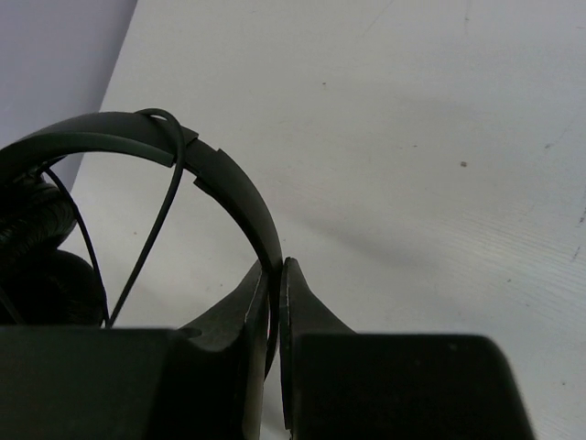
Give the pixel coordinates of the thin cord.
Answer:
(151,237)

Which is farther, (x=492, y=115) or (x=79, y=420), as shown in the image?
(x=492, y=115)

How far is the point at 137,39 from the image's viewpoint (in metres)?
0.709

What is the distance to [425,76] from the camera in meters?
0.405

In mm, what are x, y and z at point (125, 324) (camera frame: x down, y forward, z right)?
(170, 614, -288)

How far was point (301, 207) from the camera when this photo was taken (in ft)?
1.530

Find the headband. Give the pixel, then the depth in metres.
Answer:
(230, 183), 0.113 metres

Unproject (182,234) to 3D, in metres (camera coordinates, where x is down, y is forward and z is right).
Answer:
(0.014, 0.571, -0.176)

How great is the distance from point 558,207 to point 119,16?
844 mm

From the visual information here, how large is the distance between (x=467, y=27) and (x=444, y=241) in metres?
0.236

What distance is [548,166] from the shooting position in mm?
334

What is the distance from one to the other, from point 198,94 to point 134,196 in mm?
217

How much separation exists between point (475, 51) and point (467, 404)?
441 mm

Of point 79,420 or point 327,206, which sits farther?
point 327,206

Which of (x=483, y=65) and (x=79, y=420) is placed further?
(x=483, y=65)

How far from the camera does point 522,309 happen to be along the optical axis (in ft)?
1.085

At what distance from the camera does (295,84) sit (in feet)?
1.630

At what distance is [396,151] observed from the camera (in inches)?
16.19

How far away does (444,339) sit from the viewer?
0.035 metres
